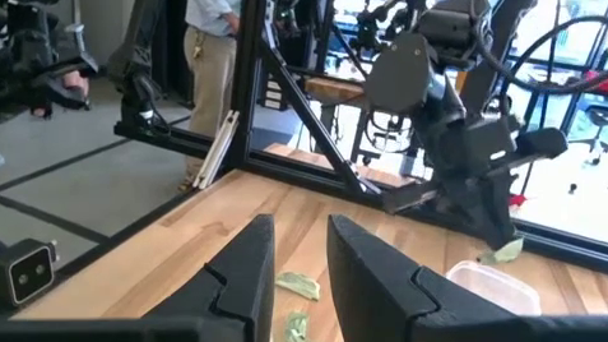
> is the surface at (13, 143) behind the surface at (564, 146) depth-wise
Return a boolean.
true
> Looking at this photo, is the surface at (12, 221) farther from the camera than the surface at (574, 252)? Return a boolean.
true
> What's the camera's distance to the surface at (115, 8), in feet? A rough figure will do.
12 ft
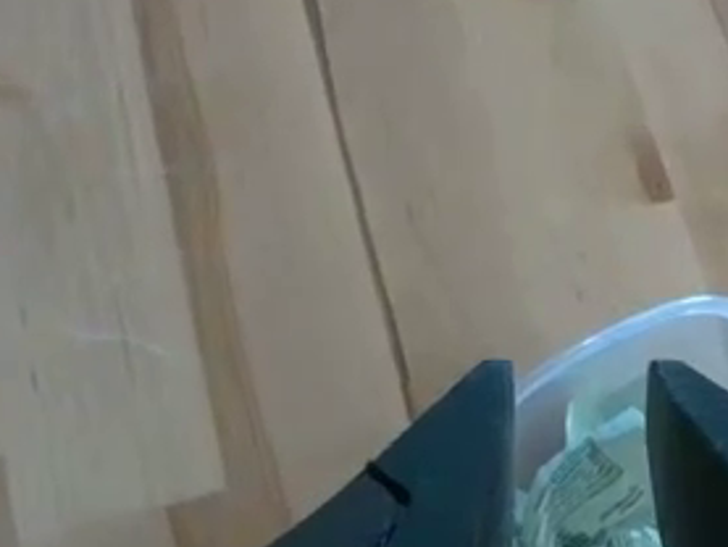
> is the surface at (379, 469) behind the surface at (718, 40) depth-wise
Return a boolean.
false
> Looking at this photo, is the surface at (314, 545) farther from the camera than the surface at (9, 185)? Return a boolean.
false
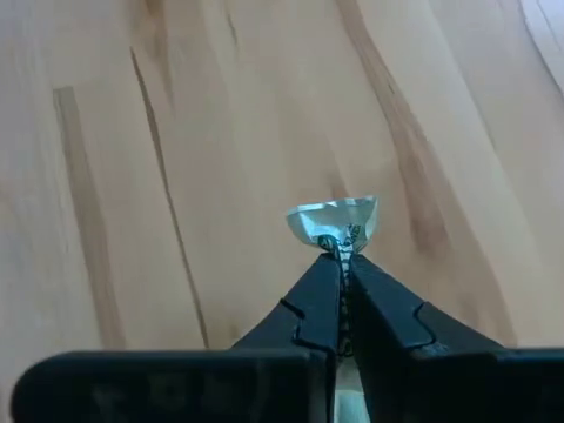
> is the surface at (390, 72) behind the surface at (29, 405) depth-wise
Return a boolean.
true
